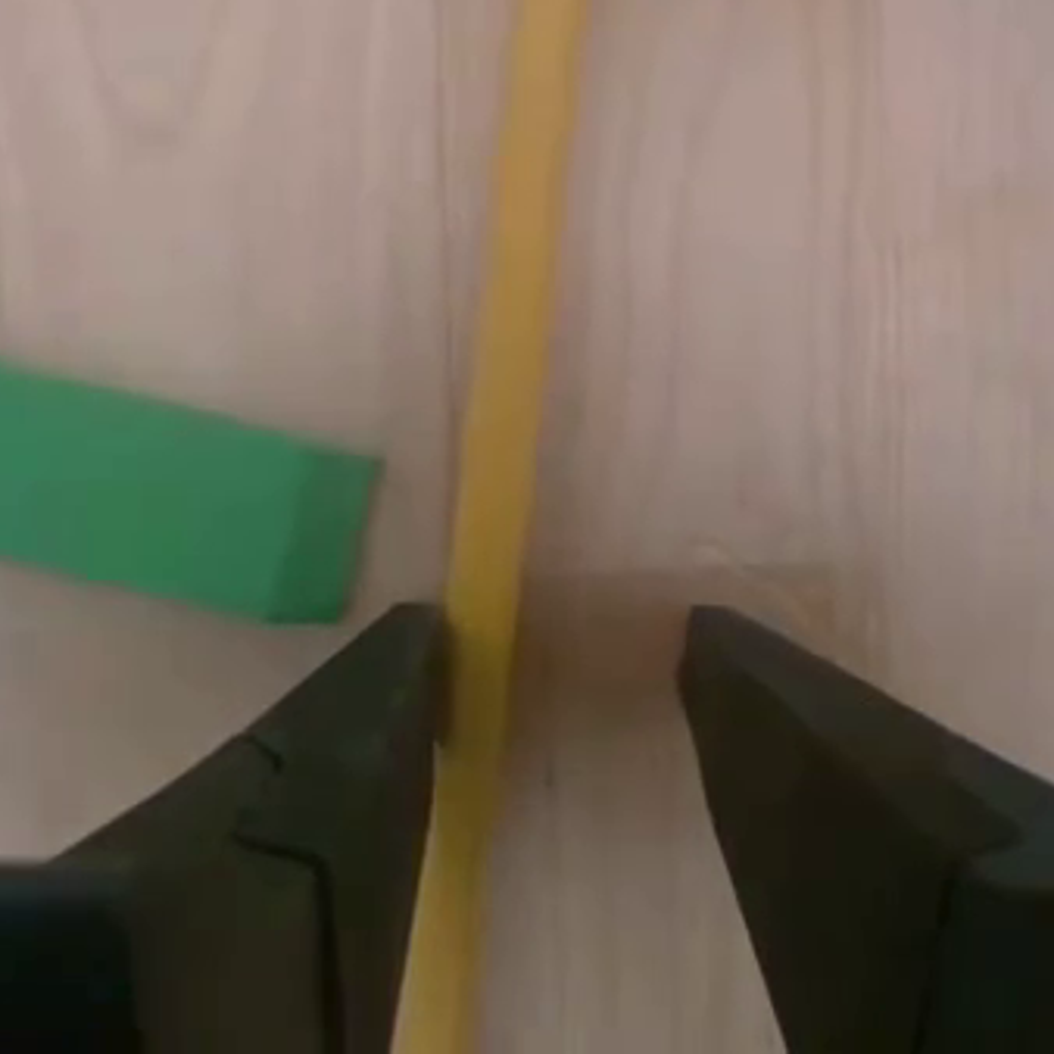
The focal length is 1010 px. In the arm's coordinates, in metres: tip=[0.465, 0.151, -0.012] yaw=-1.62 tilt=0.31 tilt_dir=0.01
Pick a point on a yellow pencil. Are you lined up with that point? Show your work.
Yellow pencil: pixel (534, 244)
Spot straight below the gripper: (581, 656)
Offset right in the image ~ -0.005 m
Offset up in the image ~ 0.043 m
Image right, in the arm's axes = (cos(yaw), sin(yaw)) = (cos(-1.62), sin(-1.62)) = (-0.049, -0.999)
Image up, in the arm's axes = (-sin(yaw), cos(yaw)) = (0.999, -0.049)
Move = offset right * image right + offset up * image up = -0.005 * (-0.049, -0.999) + 0.043 * (0.999, -0.049) = (0.043, 0.003) m
Target = tip + move = (0.465, 0.151) + (0.043, 0.003) = (0.508, 0.154) m
Length of the move = sqrt(0.043**2 + 0.003**2) = 0.043 m
Lined up (within 0.02 m)? 0.043 >= 0.02, so no
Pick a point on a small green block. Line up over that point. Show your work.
Small green block: pixel (113, 488)
Spot straight below the gripper: (581, 656)
Offset right in the image ~ -0.046 m
Offset up in the image ~ 0.018 m
Image right, in the arm's axes = (cos(yaw), sin(yaw)) = (cos(-1.62), sin(-1.62)) = (-0.049, -0.999)
Image up, in the arm's axes = (-sin(yaw), cos(yaw)) = (0.999, -0.049)
Move = offset right * image right + offset up * image up = -0.046 * (-0.049, -0.999) + 0.018 * (0.999, -0.049) = (0.020, 0.045) m
Target = tip + move = (0.465, 0.151) + (0.020, 0.045) = (0.485, 0.196) m
Length of the move = sqrt(0.020**2 + 0.045**2) = 0.049 m
Already lined up (within 0.02 m)? 0.049 >= 0.02, so no
